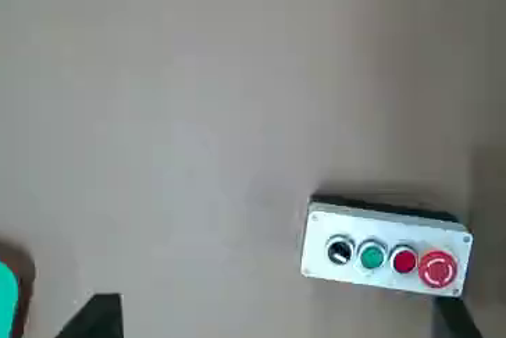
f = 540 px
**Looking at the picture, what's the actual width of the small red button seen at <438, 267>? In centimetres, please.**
3.7

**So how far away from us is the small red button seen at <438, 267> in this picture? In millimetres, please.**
537

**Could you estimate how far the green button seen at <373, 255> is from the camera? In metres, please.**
0.544

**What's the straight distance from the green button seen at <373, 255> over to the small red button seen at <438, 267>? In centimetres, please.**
6.6

